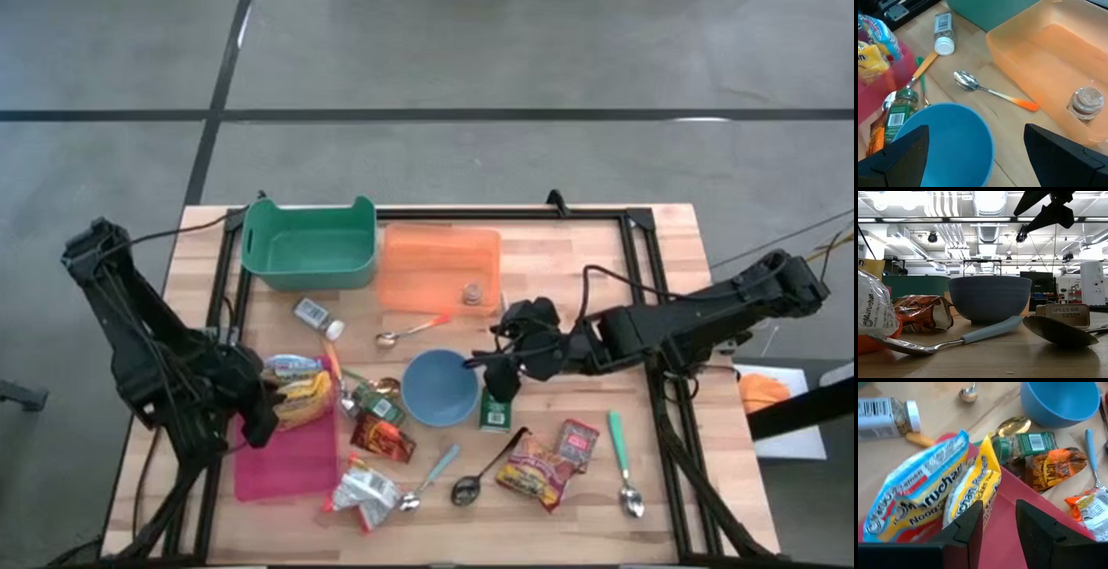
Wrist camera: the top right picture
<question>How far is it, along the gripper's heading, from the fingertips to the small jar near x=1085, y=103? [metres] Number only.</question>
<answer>0.142</answer>
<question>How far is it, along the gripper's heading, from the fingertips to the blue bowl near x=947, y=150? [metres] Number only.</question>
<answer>0.169</answer>
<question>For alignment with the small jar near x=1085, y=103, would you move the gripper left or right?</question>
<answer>right</answer>
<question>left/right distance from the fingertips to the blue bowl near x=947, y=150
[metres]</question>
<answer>left 0.038</answer>
